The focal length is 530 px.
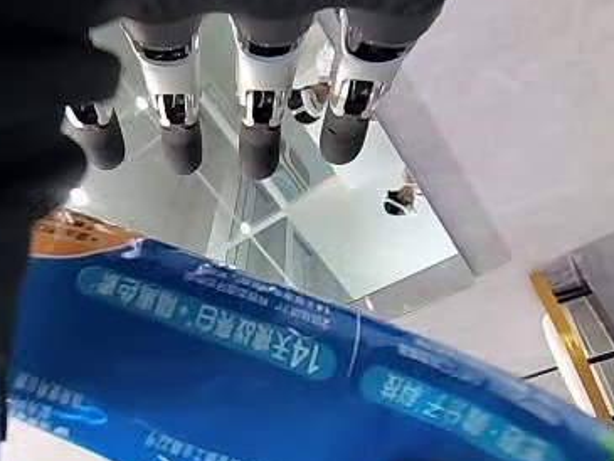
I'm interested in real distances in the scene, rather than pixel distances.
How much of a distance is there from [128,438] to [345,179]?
0.539 metres

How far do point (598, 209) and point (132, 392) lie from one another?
25.07 inches

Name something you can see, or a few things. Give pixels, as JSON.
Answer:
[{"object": "blue tube", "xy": [327, 436]}]

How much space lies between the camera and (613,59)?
0.557 m

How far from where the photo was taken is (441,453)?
0.431 ft

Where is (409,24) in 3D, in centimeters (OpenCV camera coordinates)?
(2.2, -4.5, 13.1)

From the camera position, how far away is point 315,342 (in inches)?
5.26

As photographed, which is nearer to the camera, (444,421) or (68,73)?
(68,73)

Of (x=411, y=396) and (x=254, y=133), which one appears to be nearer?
(x=411, y=396)

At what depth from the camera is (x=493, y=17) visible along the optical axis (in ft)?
1.769

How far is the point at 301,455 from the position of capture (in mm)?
123

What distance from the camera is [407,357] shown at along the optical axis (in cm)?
13.7

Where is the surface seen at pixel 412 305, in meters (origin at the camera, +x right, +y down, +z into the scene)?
(0.141, 0.103, 0.749)

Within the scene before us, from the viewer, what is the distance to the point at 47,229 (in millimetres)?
131

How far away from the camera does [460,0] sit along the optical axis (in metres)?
0.531

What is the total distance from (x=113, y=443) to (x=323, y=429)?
0.052 metres

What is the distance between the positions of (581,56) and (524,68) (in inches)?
1.83

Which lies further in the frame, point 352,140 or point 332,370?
point 352,140
